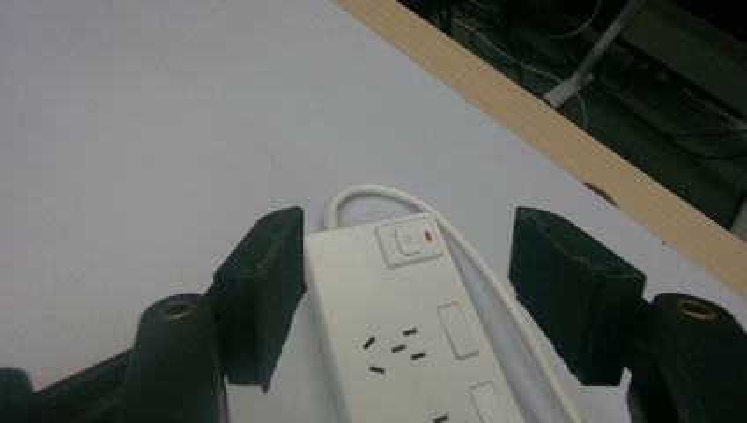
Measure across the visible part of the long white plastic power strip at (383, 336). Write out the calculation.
True span: about 8.3 cm
Edges: (332, 349), (475, 314)
Span in the image = sqrt((475 - 332)^2 + (349 - 314)^2) = 147 px
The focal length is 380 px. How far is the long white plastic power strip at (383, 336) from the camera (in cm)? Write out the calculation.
Depth = focal length * true span / span in the image = 380 * 8.3 / 147 = 21.5 cm
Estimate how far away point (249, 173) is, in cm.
26.9
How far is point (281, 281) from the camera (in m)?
0.08
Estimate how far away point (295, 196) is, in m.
0.27
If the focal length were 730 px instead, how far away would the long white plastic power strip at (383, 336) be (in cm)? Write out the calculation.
Depth = focal length * true span / span in the image = 730 * 8.3 / 147 = 41.2 cm
